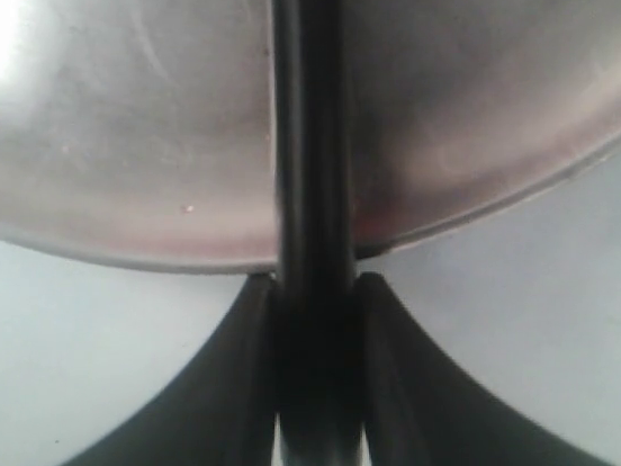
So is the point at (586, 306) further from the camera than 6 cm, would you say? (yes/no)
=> Yes.
